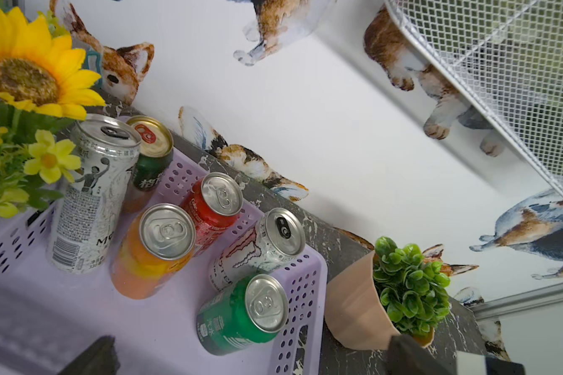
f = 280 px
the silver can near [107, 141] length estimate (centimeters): 15.8
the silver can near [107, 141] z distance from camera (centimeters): 24.1
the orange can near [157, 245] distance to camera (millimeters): 262
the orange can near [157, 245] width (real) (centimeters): 5.8
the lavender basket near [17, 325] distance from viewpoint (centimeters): 26.6
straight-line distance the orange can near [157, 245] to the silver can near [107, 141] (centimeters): 9.6
